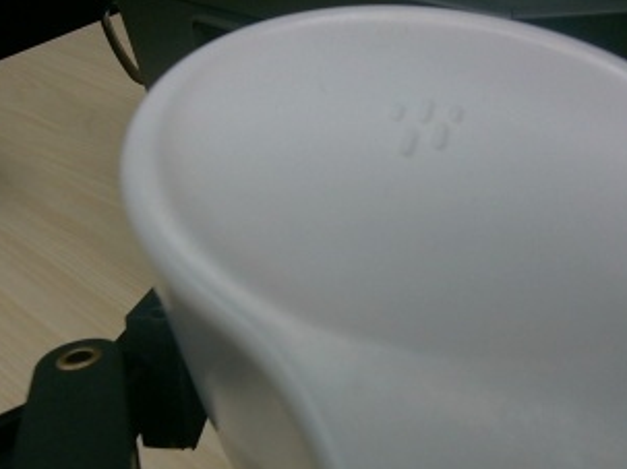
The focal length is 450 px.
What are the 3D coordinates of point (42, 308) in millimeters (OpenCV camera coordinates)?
(-140, 39, 237)

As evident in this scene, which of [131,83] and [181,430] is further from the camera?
[131,83]

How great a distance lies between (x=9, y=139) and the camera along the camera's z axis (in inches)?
13.97

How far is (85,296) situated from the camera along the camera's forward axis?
24.1 centimetres

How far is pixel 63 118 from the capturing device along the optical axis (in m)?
0.374

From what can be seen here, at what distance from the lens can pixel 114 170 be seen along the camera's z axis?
0.320 metres

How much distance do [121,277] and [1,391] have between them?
7.3cm

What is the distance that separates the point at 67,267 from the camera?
0.256 metres

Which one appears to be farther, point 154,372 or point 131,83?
point 131,83

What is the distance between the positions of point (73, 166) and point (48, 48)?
23.7 centimetres

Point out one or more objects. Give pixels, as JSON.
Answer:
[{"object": "white cap", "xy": [474, 248]}]

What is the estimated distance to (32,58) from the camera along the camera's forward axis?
462 mm

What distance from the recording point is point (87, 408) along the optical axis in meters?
0.064

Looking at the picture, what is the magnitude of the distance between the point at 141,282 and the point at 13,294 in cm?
6.8

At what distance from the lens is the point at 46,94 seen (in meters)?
0.406

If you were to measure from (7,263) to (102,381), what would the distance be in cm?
23.9

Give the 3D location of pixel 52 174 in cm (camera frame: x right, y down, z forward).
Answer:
(-18.2, -4.2, 32.1)

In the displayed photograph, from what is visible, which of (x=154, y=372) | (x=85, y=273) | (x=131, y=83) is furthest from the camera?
(x=131, y=83)
